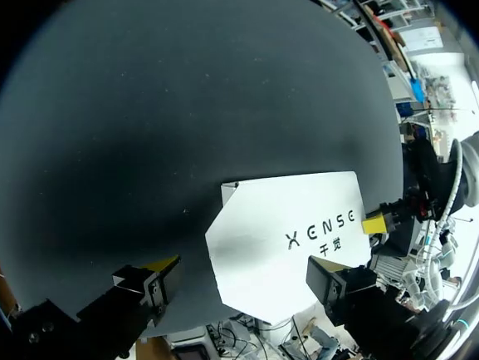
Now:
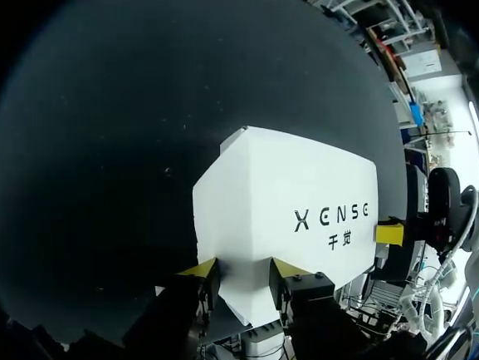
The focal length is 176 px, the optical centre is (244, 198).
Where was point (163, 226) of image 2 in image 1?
[191, 255]
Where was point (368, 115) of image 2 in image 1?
[359, 118]
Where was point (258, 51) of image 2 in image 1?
[246, 87]
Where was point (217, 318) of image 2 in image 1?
hidden
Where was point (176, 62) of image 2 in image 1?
[173, 123]
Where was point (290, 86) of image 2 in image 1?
[278, 118]
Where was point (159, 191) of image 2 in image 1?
[185, 234]
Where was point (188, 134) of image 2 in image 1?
[198, 191]
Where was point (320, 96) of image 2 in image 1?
[307, 118]
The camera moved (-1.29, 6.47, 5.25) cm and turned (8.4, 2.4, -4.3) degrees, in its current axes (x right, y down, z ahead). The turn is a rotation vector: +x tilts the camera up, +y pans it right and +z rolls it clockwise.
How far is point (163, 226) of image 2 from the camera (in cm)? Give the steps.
Match in image 1: (191, 255)
Lens distortion: too large to triangulate
Depth by eye ≈ 11.9 cm
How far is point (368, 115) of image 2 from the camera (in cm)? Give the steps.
Match in image 1: (359, 118)
Lens distortion: too large to triangulate
Depth by eye ≈ 26.9 cm
